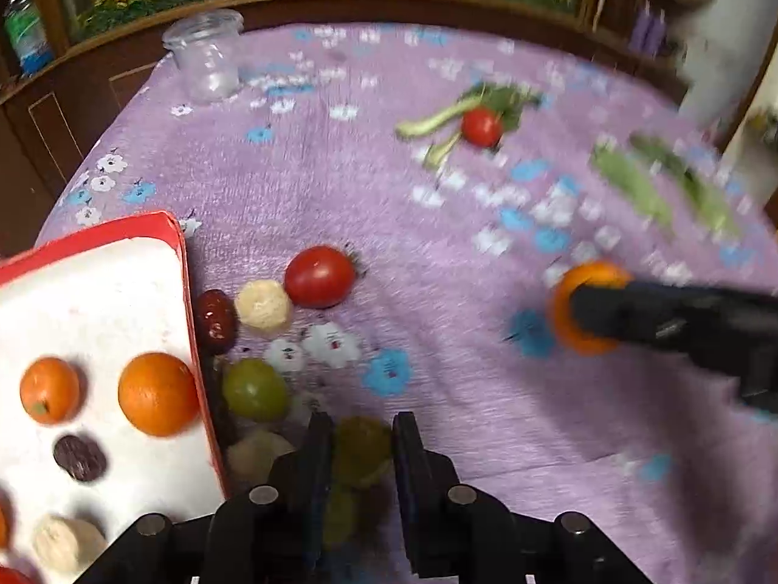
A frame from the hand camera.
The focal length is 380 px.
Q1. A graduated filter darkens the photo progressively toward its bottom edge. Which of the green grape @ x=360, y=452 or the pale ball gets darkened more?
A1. The green grape

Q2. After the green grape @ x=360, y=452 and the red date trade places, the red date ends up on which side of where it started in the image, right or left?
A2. Right

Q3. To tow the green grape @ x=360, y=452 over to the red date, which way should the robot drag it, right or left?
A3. Left

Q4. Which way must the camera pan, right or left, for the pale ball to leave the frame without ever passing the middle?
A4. Right

